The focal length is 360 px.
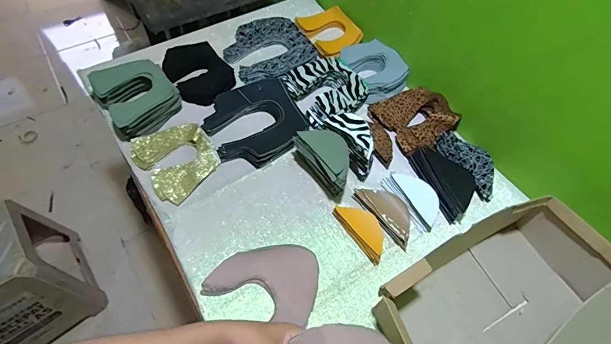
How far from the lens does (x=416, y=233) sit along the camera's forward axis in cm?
62.4

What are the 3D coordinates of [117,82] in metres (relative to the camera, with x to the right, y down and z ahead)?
(-0.381, -0.181, 0.724)

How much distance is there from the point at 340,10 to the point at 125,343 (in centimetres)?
82.6

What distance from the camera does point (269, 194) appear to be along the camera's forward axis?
2.155 ft

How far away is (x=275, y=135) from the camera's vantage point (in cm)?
70.8

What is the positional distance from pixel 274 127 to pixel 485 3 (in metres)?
0.421

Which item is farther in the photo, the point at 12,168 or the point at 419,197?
the point at 12,168

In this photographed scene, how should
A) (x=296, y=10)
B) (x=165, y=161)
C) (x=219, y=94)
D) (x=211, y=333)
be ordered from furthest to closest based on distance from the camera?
(x=296, y=10) → (x=219, y=94) → (x=165, y=161) → (x=211, y=333)

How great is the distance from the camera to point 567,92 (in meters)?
0.574

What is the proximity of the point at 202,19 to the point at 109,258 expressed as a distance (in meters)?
0.907

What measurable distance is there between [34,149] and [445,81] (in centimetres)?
166.1

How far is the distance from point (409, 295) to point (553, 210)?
257 mm

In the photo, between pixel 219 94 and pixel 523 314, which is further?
pixel 219 94

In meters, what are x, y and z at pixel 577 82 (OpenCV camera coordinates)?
(0.426, -0.140, 0.561)

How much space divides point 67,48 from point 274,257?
6.323ft

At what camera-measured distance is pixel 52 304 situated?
101.6 cm

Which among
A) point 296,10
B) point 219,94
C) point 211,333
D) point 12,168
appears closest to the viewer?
point 211,333

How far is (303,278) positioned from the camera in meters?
0.570

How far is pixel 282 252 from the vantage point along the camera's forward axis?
1.929ft

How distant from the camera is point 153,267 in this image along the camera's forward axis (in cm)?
128.9

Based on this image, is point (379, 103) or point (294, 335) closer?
point (294, 335)

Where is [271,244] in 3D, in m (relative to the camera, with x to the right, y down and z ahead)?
(-0.057, 0.122, 0.604)

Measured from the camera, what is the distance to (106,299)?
1193 millimetres
